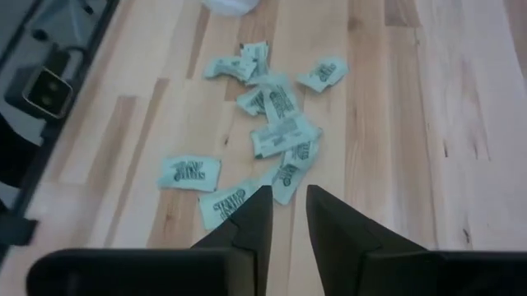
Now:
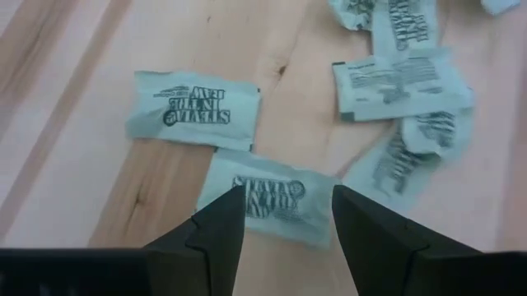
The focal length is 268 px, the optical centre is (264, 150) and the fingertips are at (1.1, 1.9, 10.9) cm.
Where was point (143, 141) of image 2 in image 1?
[166, 188]
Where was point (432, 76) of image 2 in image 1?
[295, 128]
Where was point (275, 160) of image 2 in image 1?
[228, 188]
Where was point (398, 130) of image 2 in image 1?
[283, 156]
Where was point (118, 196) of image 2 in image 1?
[158, 217]
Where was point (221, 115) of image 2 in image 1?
[201, 175]
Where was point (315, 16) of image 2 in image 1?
[238, 111]
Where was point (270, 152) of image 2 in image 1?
[226, 184]
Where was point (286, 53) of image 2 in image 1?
[227, 131]
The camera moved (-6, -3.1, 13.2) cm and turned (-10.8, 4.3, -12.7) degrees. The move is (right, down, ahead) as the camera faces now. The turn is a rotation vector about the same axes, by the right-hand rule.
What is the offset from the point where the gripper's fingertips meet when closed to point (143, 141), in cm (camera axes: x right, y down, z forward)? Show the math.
Same point in image 1: (166, 188)
Lens distortion: small
Without the rotation = (166, 188) rotated by (10.8, -4.3, 12.7) degrees = (142, 113)
Disparity in y = 113 − 141 = -28 px
Pixels from centre = 113 − 150 = -37 px
Depth = (focal length × move down − pixels from centre × move ahead) ÷ disparity = (268 × (-3.1) − (-37) × 13.2) ÷ (-28) = (-830.8 − (-488.4)) ÷ (-28) = -342.4 ÷ (-28) = 12.2 cm
Right of the camera = (x − centre x) × depth ÷ focal length = (143 − 264) × 12.2 ÷ 268 = -5.5 cm
Down from the camera = (y − centre y) × depth ÷ focal length = (141 − 150) × 12.2 ÷ 268 = -0.4 cm
From the fingertips = (right, down, depth) − fingertips = (-5.5, -0.4, 12.2) − (1.1, 1.9, 10.9) = (-6.6, -2.3, 1.3) cm
Between the fingers? no
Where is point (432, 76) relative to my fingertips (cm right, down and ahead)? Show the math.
Same point in image 1: (295, 128)
Lens distortion: small
Without the rotation = (295, 128) rotated by (10.8, -4.3, 12.7) degrees = (285, 82)
Disparity in x = 285 − 432 = -147 px
Pixels from centre = 285 − 264 = 21 px
Depth = (focal length × move right − pixels from centre × move ahead) ÷ disparity = (268 × (-6) − 21 × 13.2) ÷ (-147) = (-1608 − 277.2) ÷ (-147) = -1885.2 ÷ (-147) = 12.8 cm
Right of the camera = (x − centre x) × depth ÷ focal length = (432 − 264) × 12.8 ÷ 268 = 8.0 cm
Down from the camera = (y − centre y) × depth ÷ focal length = (76 − 150) × 12.8 ÷ 268 = -3.5 cm
From the fingertips = (right, down, depth) − fingertips = (8.0, -3.5, 12.8) − (1.1, 1.9, 10.9) = (6.9, -5.4, 1.9) cm
Between the fingers? no
